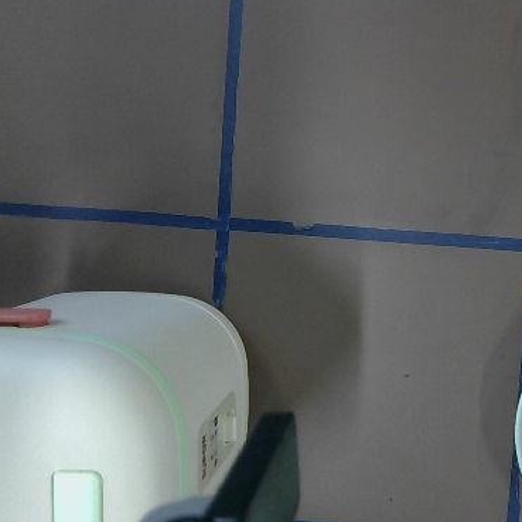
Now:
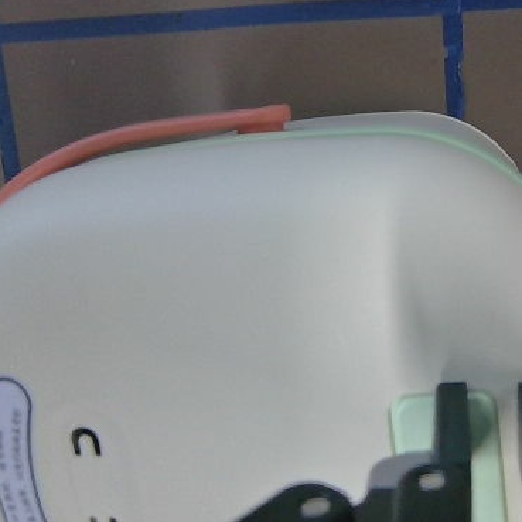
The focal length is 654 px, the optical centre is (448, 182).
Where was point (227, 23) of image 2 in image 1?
[79, 217]
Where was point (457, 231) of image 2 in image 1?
[96, 400]
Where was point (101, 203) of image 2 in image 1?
out of view
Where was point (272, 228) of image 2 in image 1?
[6, 386]
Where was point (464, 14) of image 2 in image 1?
[231, 232]
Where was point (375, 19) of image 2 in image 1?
[174, 227]
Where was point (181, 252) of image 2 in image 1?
out of view
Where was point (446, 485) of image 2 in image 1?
on the gripper
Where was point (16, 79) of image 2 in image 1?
out of view
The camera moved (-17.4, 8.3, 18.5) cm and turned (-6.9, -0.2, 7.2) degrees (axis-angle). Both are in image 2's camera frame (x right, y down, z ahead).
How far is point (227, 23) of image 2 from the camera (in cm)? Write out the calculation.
Same point in image 1: (79, 217)
Lens distortion: small
Corrected for the turn = (79, 217) rotated by (6.9, 0.2, -7.2) degrees = (86, 184)
Parallax in y = 184 - 23 = 161 px
Pixels from centre = 184 - 182 = 2 px
Depth = (focal length * move down - pixels from centre * move ahead) / parallax = (654 * 8.3 - 2 * 18.5) / 161 = (5428.2 - 37) / 161 = 5391.2 / 161 = 33.5 cm
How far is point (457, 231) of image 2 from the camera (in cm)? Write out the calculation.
Same point in image 1: (96, 400)
Lens distortion: small
Corrected for the turn = (96, 400) rotated by (6.9, 0.2, -7.2) degrees = (135, 355)
Parallax in x = 135 - 457 = -322 px
Pixels from centre = 135 - 448 = -313 px
Depth = (focal length * move right - pixels from centre * move ahead) / parallax = (654 * (-17.4) - (-313) * 18.5) / (-322) = (-11379.6 - (-5790.5)) / (-322) = -5589.1 / (-322) = 17.4 cm
